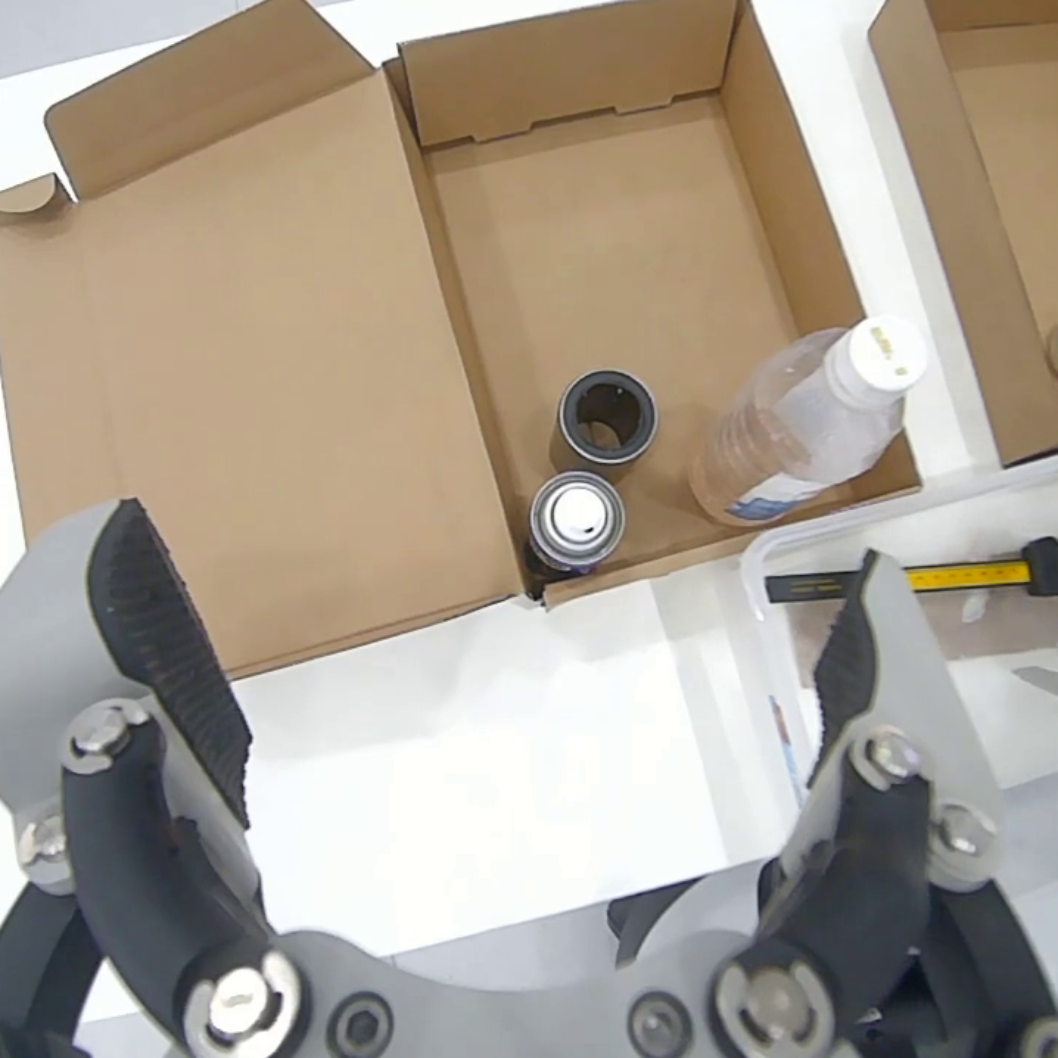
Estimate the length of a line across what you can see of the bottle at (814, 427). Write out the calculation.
Actual size ≈ 6.5 cm
Opposite edges: (770, 358), (849, 482)
Size in the image = sqrt((849 - 770)^2 + (482 - 358)^2) = 147 px
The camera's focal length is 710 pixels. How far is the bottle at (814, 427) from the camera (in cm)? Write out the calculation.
Depth = focal length * actual size / size in the image = 710 * 6.5 / 147 = 31.4 cm
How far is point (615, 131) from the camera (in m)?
0.456
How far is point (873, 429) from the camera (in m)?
0.280
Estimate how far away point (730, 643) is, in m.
0.418
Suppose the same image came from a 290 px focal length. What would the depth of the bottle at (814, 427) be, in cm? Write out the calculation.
Depth = focal length * actual size / size in the image = 290 * 6.5 / 147 = 12.8 cm
